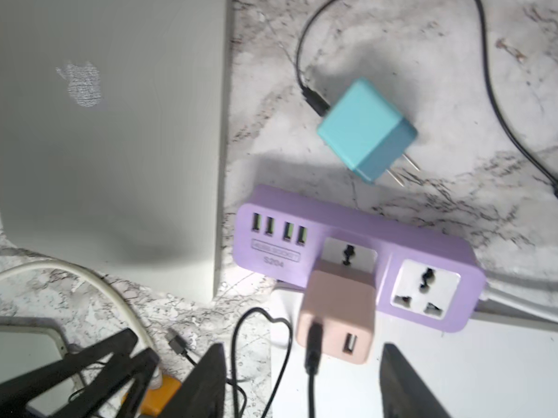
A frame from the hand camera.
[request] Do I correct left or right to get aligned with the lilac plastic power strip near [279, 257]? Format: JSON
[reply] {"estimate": "left"}
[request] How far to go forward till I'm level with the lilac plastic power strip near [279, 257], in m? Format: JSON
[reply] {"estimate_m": 0.107}
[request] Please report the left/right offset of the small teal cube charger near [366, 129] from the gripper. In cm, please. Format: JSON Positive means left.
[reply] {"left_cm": -3.3}
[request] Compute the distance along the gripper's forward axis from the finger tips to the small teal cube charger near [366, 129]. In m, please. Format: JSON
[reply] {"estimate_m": 0.109}
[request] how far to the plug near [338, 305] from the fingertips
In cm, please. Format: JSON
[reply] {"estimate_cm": 7.9}
